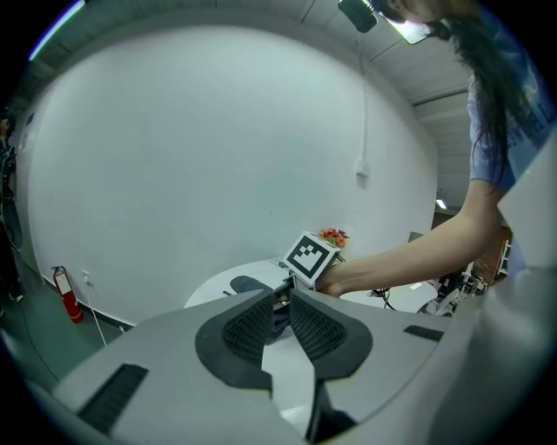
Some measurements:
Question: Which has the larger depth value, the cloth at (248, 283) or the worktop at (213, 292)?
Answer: worktop

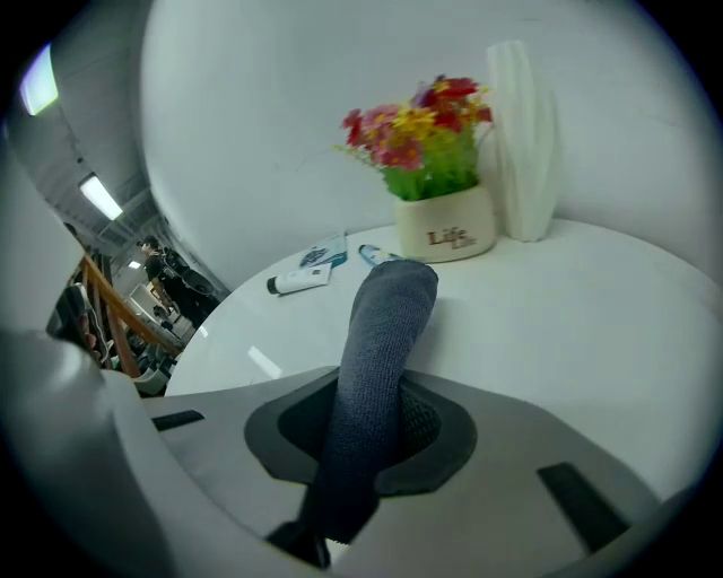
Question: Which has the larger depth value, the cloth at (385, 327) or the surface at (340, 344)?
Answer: surface at (340, 344)

